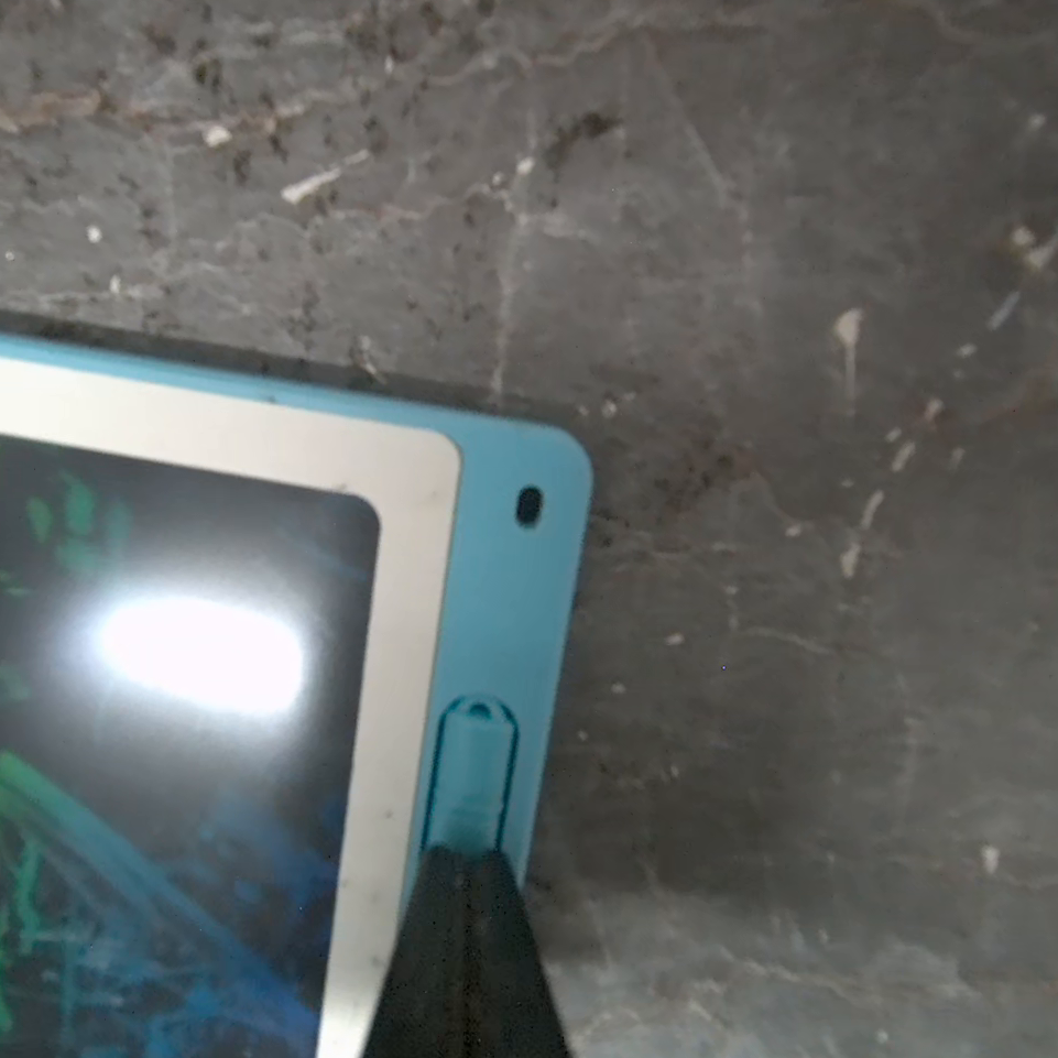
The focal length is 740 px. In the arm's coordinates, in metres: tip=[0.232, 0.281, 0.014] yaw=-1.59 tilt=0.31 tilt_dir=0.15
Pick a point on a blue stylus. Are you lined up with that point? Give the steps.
Blue stylus: at (472, 763)
Spot straight below the gripper: (494, 854)
Error right in the image ~ -0.002 m
Error up in the image ~ 0.014 m
Image right, in the arm's axes = (cos(yaw), sin(yaw)) = (cos(-1.59), sin(-1.59)) = (-0.019, -1.000)
Image up, in the arm's axes = (-sin(yaw), cos(yaw)) = (1.000, -0.019)
Move = error right * image right + error up * image up = -0.002 * (-0.019, -1.000) + 0.014 * (1.000, -0.019) = (0.014, 0.002) m
New position = tip + move = (0.232, 0.281) + (0.014, 0.002) = (0.246, 0.283) m
Length of the move = sqrt(0.014**2 + 0.002**2) = 0.014 m
Lined up (within 0.02 m)? 0.014 < 0.02, so yes
